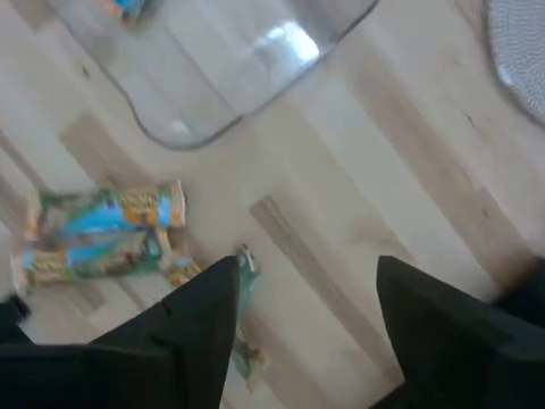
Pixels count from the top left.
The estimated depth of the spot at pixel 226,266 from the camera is 9.7 cm.
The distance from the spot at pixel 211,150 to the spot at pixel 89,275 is 14.7 cm.
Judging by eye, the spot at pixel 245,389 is 33.9 cm from the camera.
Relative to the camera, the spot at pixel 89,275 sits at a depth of 30.7 cm.
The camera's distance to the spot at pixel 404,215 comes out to 32.2 cm.
